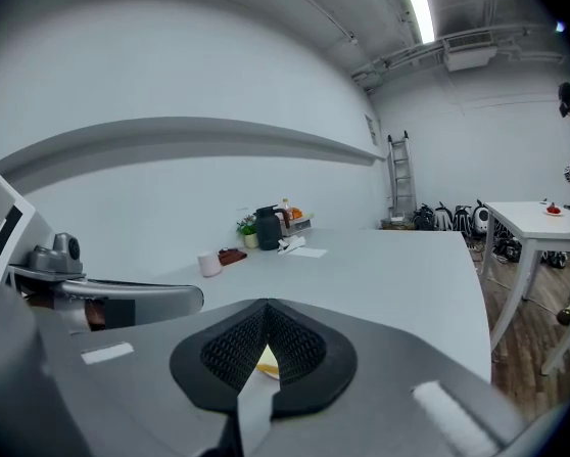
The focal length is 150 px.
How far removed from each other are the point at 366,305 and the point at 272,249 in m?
0.532

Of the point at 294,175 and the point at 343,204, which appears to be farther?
the point at 343,204

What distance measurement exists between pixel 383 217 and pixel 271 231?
2.626 meters

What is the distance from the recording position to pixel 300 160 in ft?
3.938

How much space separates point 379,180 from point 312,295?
2856 millimetres

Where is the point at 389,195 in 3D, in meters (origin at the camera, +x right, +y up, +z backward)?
(1.984, 0.588, -2.619)

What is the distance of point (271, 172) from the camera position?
3.321 ft

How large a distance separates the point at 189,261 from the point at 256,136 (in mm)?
876

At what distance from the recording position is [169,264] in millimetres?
637

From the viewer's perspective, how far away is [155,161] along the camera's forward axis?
1.848ft

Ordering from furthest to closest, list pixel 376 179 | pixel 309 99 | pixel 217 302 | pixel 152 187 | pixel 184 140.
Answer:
1. pixel 376 179
2. pixel 309 99
3. pixel 184 140
4. pixel 152 187
5. pixel 217 302

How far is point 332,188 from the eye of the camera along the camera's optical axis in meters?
1.494

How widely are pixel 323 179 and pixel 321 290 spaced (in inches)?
48.00

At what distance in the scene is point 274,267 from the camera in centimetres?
56.5

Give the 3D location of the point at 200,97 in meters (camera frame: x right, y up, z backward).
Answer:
(-0.406, 0.650, -0.547)

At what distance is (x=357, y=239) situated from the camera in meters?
0.679

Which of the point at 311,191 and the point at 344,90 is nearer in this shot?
the point at 311,191

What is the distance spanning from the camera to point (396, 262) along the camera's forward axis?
0.418 m

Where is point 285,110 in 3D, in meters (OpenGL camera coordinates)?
(0.019, 0.808, -0.902)

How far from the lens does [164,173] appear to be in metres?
0.600

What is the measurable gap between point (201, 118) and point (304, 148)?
885 mm

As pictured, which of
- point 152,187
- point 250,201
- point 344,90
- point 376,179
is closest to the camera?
point 152,187

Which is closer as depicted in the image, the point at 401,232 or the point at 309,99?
the point at 401,232
